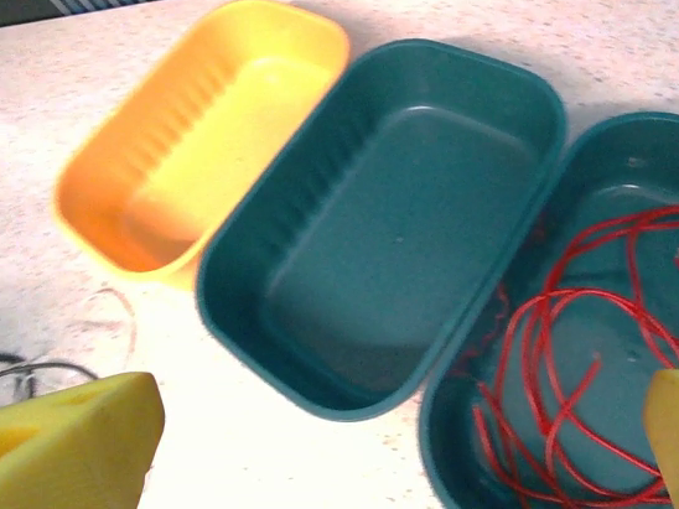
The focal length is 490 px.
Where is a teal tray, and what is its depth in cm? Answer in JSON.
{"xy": [377, 235], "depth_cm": 35.6}
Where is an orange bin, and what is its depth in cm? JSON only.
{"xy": [151, 186], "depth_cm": 42.6}
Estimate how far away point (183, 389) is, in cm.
34.2
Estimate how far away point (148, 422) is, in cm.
9.0
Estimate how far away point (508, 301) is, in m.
0.298
